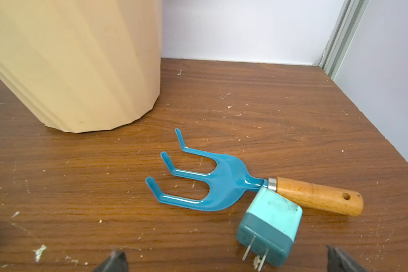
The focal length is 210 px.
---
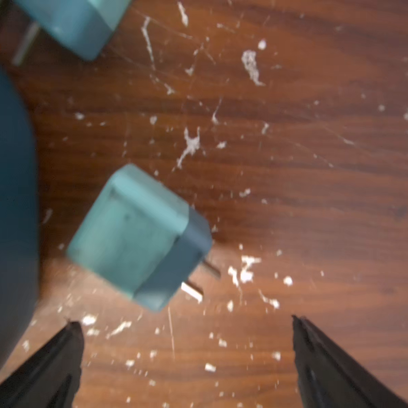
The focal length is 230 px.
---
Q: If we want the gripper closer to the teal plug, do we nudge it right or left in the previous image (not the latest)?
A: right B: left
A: A
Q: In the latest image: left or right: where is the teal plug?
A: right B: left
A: B
